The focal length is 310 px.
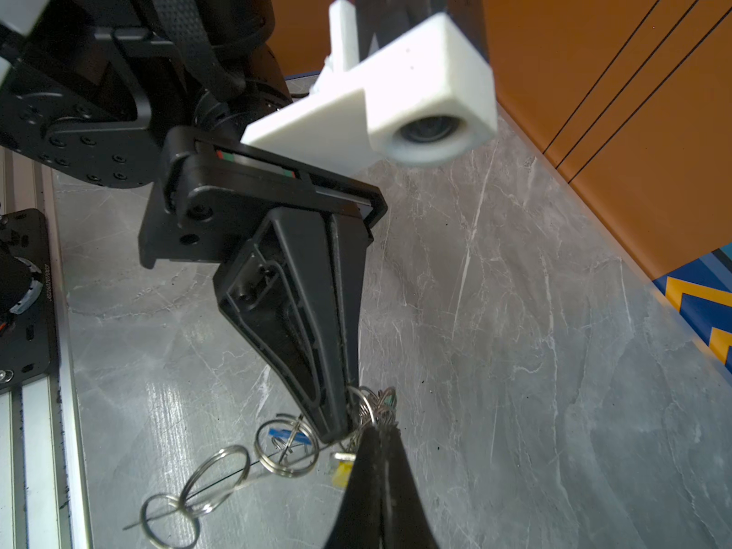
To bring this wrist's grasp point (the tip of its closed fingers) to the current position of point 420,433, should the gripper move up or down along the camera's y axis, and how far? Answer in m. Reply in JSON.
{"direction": "down", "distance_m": 0.112}

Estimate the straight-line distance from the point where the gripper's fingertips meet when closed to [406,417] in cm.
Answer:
26.5

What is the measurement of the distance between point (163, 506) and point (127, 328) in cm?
17.0

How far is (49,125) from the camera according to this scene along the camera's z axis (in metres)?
0.149

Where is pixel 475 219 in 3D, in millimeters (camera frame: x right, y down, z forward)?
(169, -79, 462)

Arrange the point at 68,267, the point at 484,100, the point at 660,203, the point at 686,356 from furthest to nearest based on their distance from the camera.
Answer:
the point at 660,203, the point at 686,356, the point at 68,267, the point at 484,100

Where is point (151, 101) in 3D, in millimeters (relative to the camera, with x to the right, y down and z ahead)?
(-103, -79, 153)

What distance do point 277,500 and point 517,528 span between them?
0.237 meters

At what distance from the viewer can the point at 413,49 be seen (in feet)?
0.248

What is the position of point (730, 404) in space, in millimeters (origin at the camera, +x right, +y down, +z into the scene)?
(475, 158, 381)

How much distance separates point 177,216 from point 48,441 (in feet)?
1.128

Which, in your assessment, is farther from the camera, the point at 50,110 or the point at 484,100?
the point at 50,110

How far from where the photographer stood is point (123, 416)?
316 mm

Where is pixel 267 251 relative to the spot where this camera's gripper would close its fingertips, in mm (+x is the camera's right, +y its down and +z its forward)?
(-41, -56, 25)

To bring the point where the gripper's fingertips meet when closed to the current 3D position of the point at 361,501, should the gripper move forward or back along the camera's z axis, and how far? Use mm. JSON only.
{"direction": "back", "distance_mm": 28}

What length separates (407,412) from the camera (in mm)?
341

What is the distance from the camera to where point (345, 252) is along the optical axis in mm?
128

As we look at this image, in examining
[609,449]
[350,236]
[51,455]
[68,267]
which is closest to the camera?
[350,236]

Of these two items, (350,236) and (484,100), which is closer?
(484,100)

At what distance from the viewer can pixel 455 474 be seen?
0.320m

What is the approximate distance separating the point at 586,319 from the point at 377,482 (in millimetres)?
454

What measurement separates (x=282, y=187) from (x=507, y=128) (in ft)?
1.909

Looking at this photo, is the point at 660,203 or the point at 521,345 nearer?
the point at 521,345

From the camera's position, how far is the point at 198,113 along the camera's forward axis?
0.155m

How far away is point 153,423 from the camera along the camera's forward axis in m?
0.316

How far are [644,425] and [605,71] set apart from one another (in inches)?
18.25

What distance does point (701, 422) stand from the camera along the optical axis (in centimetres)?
36.8
